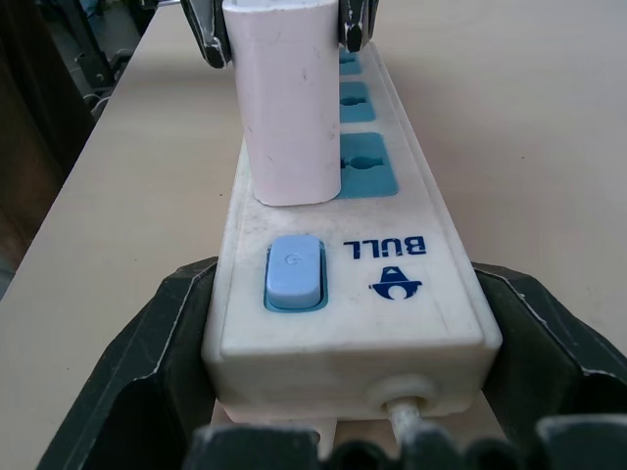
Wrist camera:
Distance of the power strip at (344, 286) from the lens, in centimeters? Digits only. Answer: 7.9
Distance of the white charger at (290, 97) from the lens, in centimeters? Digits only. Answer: 8.0
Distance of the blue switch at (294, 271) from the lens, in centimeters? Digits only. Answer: 7.7
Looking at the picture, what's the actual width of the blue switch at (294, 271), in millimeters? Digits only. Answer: 11
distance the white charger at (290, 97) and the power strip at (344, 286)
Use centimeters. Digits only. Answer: 4.0
